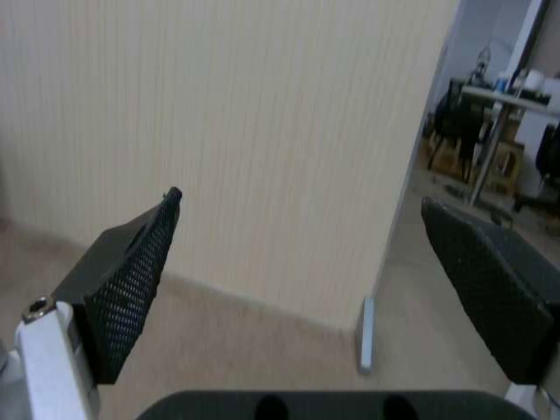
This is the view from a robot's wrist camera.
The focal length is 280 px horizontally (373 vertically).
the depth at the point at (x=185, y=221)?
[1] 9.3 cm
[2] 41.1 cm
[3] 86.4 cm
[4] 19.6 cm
3
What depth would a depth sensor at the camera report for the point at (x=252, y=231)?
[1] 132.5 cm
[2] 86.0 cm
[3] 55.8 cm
2
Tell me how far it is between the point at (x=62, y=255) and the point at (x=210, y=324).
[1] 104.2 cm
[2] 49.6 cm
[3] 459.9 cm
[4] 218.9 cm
2
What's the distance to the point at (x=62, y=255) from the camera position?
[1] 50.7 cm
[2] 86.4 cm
2
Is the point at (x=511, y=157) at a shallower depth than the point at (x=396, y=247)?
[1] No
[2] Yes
1
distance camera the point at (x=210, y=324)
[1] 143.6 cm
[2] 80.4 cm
2
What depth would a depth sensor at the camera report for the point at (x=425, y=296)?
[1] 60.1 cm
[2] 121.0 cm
2
